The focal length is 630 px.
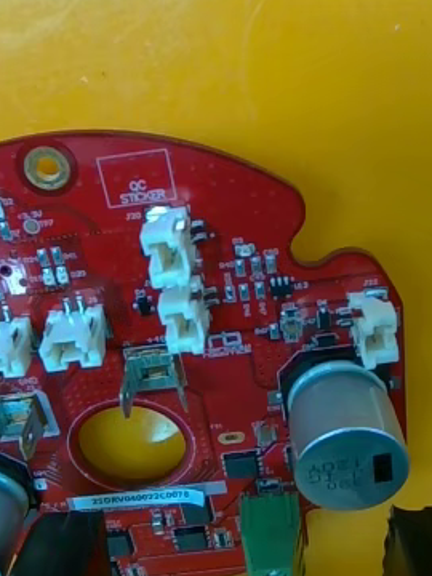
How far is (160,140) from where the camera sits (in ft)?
0.265

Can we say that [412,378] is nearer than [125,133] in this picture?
No

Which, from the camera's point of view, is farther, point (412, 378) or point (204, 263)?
point (412, 378)

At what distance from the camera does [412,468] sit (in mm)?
118

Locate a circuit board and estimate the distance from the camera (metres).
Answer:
(92, 216), 0.086 metres

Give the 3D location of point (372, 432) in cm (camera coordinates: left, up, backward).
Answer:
(-2.1, -1.9, -8.4)

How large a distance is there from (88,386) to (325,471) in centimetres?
3.9

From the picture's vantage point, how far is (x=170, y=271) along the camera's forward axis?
0.270 feet

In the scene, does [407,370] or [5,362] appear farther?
[407,370]

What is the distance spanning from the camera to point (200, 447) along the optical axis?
0.355 ft

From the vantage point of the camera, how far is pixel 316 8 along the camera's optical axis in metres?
0.087

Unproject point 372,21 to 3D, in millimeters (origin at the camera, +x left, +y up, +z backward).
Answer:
(-23, 39, -88)

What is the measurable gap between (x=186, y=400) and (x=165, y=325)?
0.021 metres

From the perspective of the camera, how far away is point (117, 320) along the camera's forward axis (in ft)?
0.312

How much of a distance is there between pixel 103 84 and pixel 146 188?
0.021 meters

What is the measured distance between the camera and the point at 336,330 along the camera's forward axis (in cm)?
9.6

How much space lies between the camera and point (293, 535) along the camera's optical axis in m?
0.108
